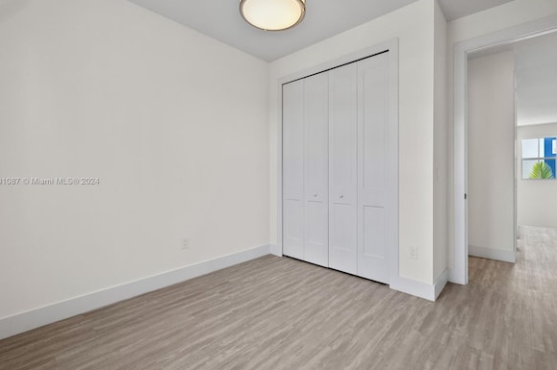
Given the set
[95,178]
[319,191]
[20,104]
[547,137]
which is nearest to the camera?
[20,104]

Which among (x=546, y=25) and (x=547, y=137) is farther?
(x=547, y=137)

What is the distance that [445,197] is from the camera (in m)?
2.84

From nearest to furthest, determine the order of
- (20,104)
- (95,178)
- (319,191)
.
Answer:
(20,104) < (95,178) < (319,191)

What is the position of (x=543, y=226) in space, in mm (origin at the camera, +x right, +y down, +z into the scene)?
(7711, 1199, 7665)

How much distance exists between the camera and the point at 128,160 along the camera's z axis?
8.49 feet

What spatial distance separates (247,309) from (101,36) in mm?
2741

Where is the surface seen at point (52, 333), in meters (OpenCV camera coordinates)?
(-1.68, 1.10, 2.05)

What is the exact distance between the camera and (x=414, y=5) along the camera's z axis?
2.50 metres

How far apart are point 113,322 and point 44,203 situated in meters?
1.09

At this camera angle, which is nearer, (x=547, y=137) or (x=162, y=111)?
(x=162, y=111)

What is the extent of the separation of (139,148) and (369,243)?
258cm

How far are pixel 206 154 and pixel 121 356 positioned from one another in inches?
81.0

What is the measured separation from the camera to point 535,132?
7.94 m

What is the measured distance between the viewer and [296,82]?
3.63m

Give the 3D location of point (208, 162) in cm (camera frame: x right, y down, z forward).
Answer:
(-84, -27, 322)

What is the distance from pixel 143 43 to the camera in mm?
2674

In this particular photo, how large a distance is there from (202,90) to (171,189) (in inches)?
47.6

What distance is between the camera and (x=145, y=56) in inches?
106

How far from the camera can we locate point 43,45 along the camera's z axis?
2122 mm

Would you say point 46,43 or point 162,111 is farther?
point 162,111

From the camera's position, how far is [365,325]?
207 centimetres

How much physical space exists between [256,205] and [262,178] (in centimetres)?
40
